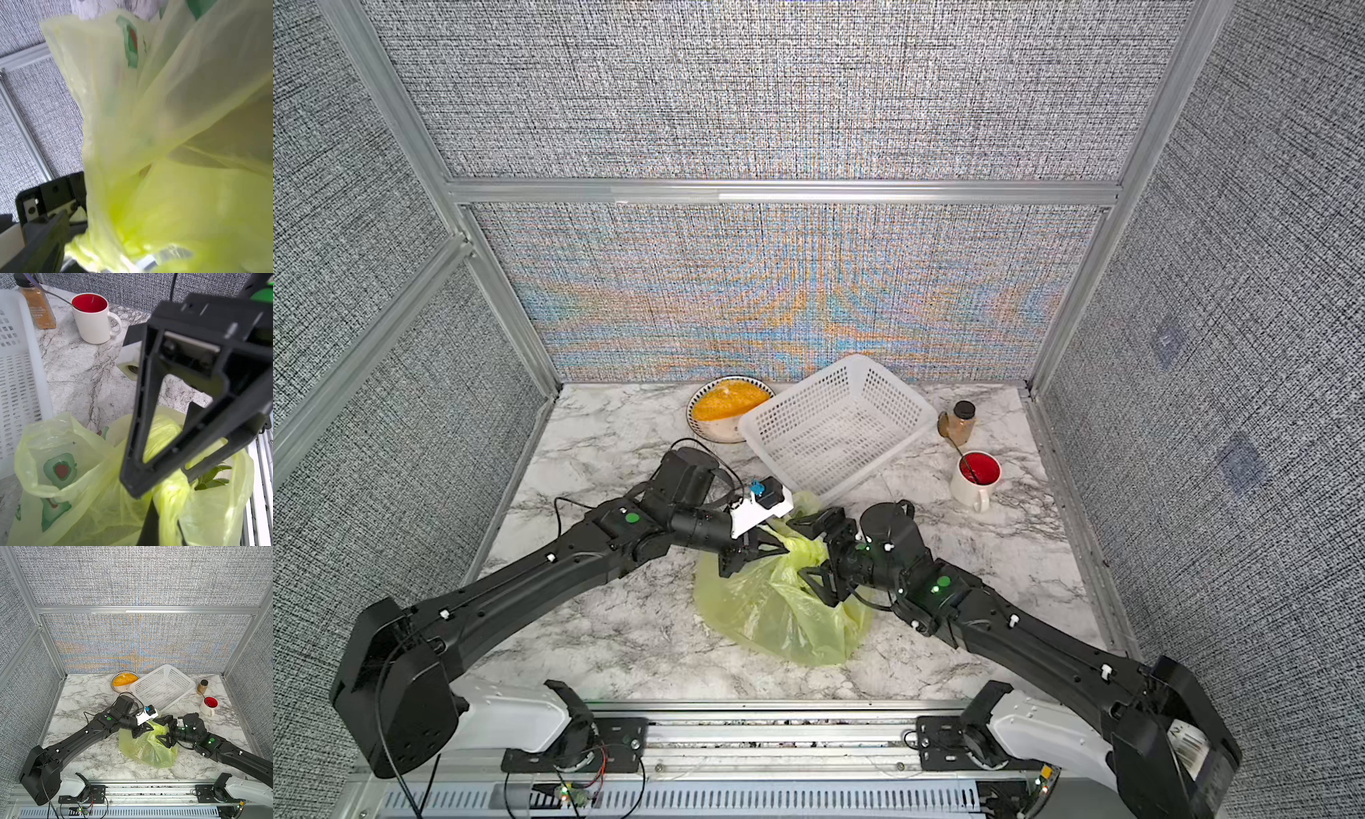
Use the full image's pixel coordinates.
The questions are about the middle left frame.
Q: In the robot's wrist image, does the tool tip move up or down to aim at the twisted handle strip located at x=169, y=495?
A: Needs to go up.
